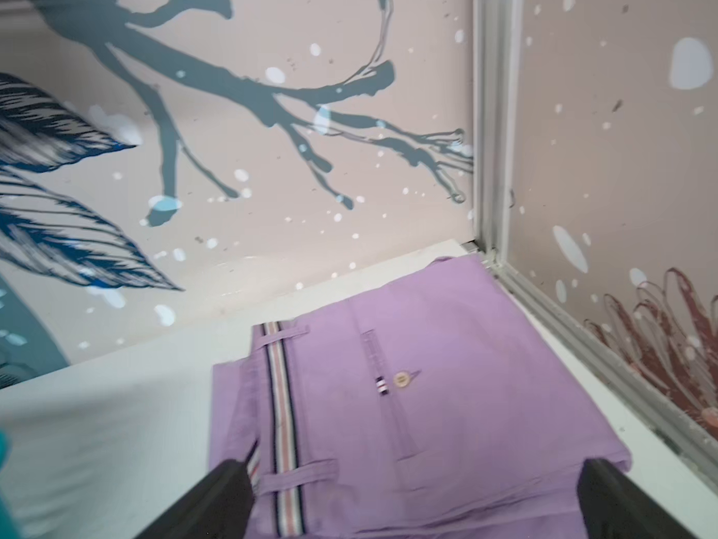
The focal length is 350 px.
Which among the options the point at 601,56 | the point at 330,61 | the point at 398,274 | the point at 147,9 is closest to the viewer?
the point at 601,56

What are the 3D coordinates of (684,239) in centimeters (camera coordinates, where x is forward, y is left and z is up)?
(25.0, -26.8, 2.3)

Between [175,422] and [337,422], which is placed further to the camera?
[175,422]

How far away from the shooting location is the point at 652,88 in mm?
245

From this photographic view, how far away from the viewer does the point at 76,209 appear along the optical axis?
428 millimetres

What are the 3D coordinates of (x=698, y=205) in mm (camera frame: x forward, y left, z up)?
(233, -262, 46)

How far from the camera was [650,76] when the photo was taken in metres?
0.24

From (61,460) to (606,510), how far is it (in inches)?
16.92

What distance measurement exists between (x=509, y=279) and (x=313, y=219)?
28.9cm

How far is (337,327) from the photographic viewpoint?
1.219ft

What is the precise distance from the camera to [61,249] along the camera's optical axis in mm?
440

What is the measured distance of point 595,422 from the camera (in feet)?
0.79

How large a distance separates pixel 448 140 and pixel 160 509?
48.9cm

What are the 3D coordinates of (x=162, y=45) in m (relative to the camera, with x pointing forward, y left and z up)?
(0.376, 0.187, 0.203)

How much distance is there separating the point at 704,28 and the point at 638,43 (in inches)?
1.84

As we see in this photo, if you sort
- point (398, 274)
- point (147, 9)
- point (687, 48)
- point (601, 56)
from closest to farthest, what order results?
1. point (687, 48)
2. point (601, 56)
3. point (147, 9)
4. point (398, 274)

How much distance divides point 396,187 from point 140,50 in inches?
12.01

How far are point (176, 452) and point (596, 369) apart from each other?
0.42 metres

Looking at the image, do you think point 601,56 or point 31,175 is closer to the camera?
point 601,56

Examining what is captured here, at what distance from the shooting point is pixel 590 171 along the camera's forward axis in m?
0.32

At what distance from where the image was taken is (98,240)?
446 mm

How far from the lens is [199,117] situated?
41.3 cm

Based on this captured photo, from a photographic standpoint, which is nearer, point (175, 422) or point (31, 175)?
point (175, 422)
